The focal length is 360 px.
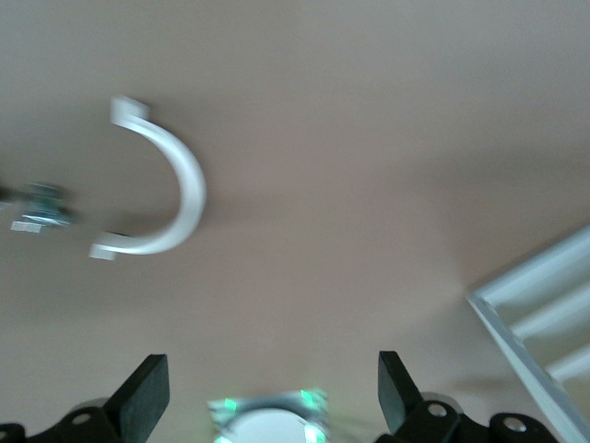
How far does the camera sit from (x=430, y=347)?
0.583 m

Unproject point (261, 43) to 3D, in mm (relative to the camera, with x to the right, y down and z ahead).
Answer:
(-37, -181, 355)

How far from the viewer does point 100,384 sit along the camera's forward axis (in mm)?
559

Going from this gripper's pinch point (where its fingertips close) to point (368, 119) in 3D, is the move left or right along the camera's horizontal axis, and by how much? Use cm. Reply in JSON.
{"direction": "right", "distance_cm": 8.9}

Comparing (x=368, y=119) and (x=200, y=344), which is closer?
(x=368, y=119)

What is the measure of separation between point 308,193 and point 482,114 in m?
0.220

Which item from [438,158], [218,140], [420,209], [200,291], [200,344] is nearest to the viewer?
[218,140]

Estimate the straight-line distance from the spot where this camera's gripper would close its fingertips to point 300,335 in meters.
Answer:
0.396

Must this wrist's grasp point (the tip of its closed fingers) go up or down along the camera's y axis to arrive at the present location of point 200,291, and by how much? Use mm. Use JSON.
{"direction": "down", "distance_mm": 28}

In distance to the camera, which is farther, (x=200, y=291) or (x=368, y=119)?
(x=200, y=291)

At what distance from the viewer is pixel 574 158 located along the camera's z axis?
0.444 metres

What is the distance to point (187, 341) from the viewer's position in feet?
1.745

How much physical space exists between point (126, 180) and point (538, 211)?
0.526 meters

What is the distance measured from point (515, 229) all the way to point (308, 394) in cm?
42.0

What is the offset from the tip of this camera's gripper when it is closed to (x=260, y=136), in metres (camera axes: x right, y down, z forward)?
(-0.031, -0.162, 0.234)

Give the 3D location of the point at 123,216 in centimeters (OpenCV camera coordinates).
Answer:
(-21.1, -1.1, 42.9)

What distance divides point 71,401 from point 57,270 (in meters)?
0.261

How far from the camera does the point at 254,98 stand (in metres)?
0.379

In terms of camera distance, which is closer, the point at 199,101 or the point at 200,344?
the point at 199,101

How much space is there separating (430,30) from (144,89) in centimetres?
30.0

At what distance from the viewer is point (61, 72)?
13.84 inches

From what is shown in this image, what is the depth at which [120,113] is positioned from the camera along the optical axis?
36.9 centimetres

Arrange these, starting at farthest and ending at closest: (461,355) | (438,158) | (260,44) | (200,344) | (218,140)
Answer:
(461,355) → (200,344) → (438,158) → (218,140) → (260,44)

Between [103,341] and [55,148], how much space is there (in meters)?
0.288

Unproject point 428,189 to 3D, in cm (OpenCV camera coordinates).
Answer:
(16.3, -4.5, 44.7)

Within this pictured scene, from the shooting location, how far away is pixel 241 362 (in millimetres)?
562

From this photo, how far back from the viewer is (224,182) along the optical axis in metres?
0.420
